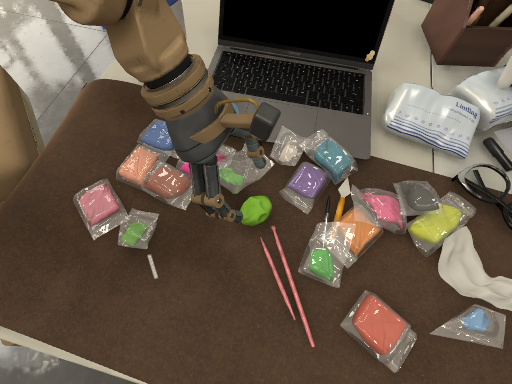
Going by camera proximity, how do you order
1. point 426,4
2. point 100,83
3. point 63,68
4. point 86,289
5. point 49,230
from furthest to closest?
point 63,68
point 426,4
point 100,83
point 49,230
point 86,289

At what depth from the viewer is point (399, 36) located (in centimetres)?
63.1

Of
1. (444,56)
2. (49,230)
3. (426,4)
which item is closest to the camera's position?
(49,230)

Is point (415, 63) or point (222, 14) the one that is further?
point (415, 63)

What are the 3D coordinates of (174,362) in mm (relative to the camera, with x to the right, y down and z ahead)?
(-93, 194, 335)

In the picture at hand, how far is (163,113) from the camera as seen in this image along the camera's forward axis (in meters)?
0.247

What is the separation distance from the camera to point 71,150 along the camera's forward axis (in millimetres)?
452

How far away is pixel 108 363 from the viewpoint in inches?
13.09

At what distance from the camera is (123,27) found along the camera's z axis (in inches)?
8.22

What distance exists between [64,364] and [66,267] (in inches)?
33.30

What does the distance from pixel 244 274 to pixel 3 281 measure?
298 mm

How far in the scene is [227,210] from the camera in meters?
0.309

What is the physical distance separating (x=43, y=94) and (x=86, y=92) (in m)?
1.311

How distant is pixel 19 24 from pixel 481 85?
2.359 m

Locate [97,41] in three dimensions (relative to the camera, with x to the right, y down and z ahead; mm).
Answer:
(-927, -880, 1723)

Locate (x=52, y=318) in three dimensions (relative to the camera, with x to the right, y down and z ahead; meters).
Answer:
(-0.243, 0.151, 0.351)

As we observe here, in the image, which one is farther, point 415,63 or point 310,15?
point 415,63

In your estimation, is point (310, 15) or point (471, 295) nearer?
point (471, 295)

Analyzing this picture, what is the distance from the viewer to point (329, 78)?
1.801 feet

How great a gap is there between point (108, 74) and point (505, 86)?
69.2cm

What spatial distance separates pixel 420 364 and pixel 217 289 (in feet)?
0.833

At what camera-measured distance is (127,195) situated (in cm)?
43.1

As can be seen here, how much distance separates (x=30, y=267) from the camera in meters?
0.374
